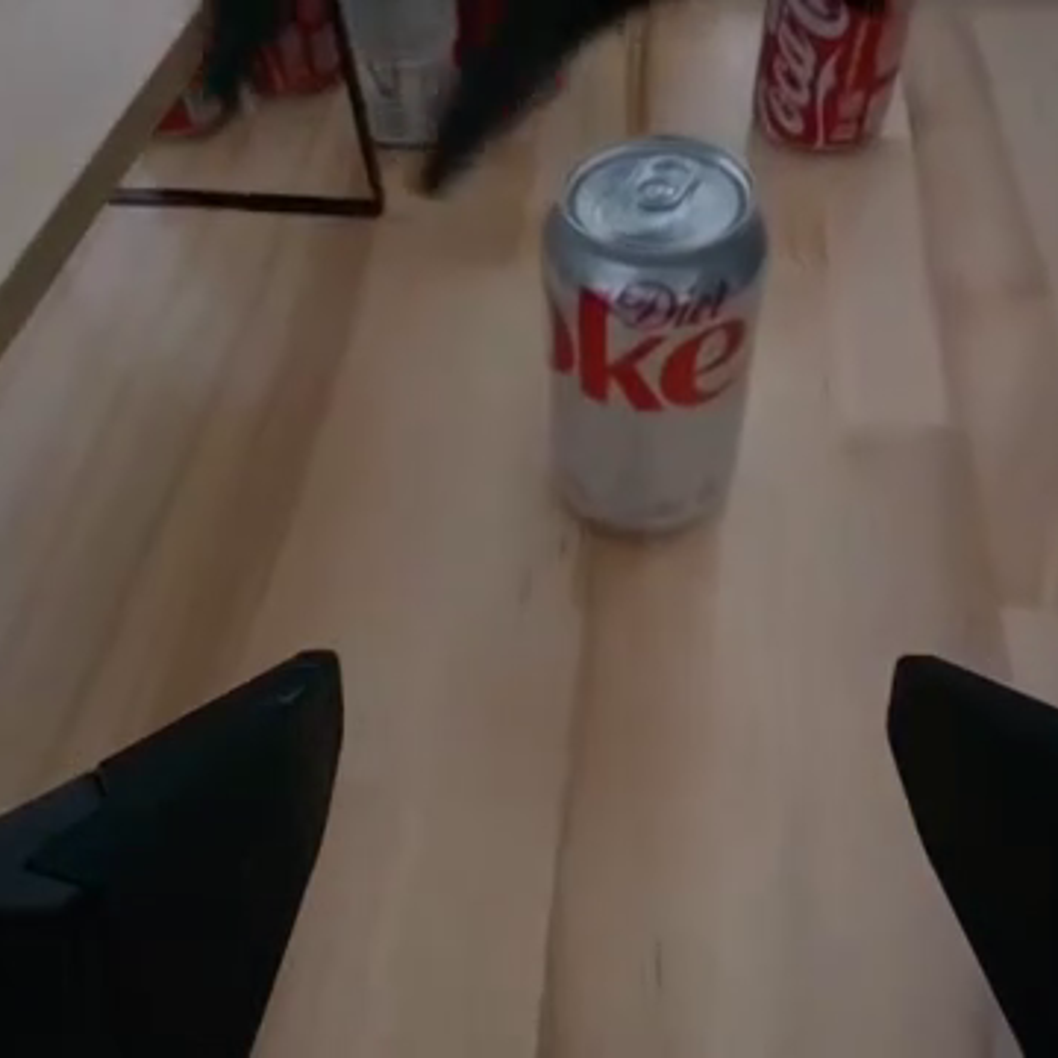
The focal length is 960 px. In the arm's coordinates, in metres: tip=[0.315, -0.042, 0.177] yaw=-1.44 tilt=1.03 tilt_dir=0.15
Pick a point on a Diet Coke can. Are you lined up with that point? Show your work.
Diet Coke can: at (653, 224)
Where the gripper would land if it went straight down: (607, 1044)
Offset right in the picture: about 0.018 m
Offset up in the picture: about 0.170 m
Picture right, in the arm's axes = (cos(yaw), sin(yaw)) = (cos(-1.44), sin(-1.44)) = (0.130, -0.991)
Picture up, in the arm's axes = (-sin(yaw), cos(yaw)) = (0.991, 0.130)
Move = offset right * picture right + offset up * picture up = 0.018 * (0.130, -0.991) + 0.170 * (0.991, 0.130) = (0.171, 0.004) m
Goal = tip + move = (0.315, -0.042) + (0.171, 0.004) = (0.486, -0.038) m
Distance to move = sqrt(0.171^2 + 0.004^2) = 0.171 m
Lined up (within 0.02 m)? 0.171 >= 0.02, so no
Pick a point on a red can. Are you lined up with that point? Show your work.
Red can: at (821, 107)
Where the gripper would land if it went straight down: (607, 1044)
Offset right in the picture: about 0.117 m
Offset up in the picture: about 0.380 m
Picture right, in the arm's axes = (cos(yaw), sin(yaw)) = (cos(-1.44), sin(-1.44)) = (0.130, -0.991)
Picture up, in the arm's axes = (-sin(yaw), cos(yaw)) = (0.991, 0.130)
Move = offset right * picture right + offset up * picture up = 0.117 * (0.130, -0.991) + 0.380 * (0.991, 0.130) = (0.392, -0.067) m
Goal = tip + move = (0.315, -0.042) + (0.392, -0.067) = (0.707, -0.109) m
Distance to move = sqrt(0.392^2 + (-0.067)^2) = 0.398 m
Lined up (within 0.02 m)? 0.398 >= 0.02, so no
